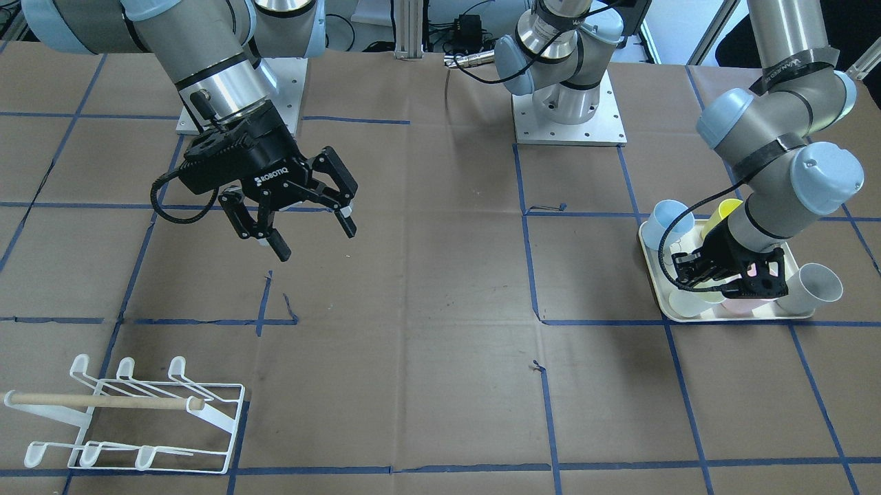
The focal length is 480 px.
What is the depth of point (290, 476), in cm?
72.1
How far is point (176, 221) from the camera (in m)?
0.92
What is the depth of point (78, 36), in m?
0.52
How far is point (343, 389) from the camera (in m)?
0.79
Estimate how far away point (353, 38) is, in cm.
227.7
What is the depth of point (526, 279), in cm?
90.8
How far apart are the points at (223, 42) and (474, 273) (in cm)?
58.1
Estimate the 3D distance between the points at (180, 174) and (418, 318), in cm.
49.9
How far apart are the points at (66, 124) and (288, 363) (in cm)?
76.5
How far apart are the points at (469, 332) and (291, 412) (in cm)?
32.2
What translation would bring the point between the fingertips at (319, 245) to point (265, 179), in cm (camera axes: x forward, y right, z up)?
-4.9, -4.7, 7.1
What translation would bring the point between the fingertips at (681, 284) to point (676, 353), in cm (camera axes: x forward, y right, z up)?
1.3, -0.2, -12.2
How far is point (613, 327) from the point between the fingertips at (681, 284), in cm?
13.7
